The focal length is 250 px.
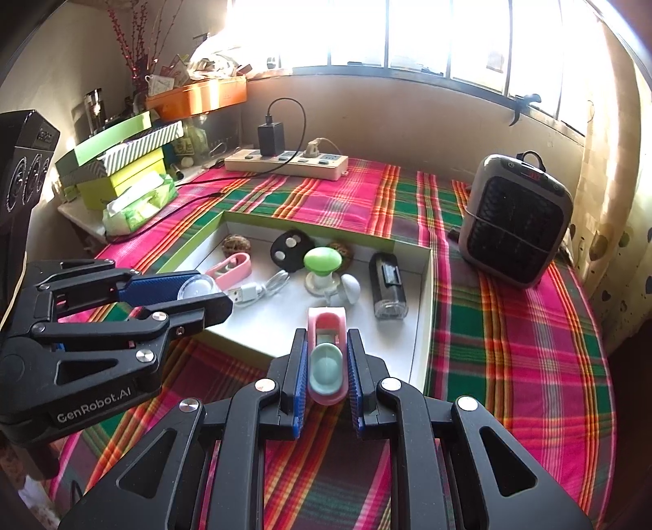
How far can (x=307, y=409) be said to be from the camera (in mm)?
157

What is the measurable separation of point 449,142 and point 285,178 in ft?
1.216

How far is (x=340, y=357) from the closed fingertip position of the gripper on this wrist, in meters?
0.028

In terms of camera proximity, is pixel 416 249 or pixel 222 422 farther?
pixel 416 249

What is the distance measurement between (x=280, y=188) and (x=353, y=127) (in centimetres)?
27.7

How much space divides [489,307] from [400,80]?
0.495 meters

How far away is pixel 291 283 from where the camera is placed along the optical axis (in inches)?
9.50

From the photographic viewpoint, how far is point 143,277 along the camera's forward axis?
12.1 cm

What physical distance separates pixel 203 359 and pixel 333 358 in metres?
0.135

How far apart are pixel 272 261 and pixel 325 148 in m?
0.364

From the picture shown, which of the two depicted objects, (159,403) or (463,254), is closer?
(159,403)

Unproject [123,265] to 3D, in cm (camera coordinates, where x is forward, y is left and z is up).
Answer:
(26.6, 27.7, 1.1)

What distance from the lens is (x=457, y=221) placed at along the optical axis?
33.5 centimetres

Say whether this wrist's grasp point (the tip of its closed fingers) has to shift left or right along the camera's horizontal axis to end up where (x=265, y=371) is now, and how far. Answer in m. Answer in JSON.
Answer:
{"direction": "left", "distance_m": 0.045}

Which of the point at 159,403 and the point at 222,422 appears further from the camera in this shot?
the point at 159,403

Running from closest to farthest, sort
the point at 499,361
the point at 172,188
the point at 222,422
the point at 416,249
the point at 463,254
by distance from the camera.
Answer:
1. the point at 222,422
2. the point at 499,361
3. the point at 416,249
4. the point at 463,254
5. the point at 172,188

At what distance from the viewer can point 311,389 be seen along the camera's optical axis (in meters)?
0.098

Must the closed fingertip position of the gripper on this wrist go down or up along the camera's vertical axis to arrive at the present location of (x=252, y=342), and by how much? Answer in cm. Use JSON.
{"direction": "down", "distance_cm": 2.0}

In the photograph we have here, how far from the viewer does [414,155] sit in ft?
1.669

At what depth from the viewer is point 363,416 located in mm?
70

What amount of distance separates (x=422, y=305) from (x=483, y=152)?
460mm

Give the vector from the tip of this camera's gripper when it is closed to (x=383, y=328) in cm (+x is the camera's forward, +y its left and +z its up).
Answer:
(7.4, -4.9, -1.0)

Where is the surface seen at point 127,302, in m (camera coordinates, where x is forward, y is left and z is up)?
(0.113, 0.114, -0.017)

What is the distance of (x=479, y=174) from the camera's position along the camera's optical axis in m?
0.210

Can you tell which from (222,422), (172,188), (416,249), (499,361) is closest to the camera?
(222,422)

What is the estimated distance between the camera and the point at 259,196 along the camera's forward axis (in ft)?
1.240

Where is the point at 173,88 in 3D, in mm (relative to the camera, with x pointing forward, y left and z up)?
(385, 350, 431)
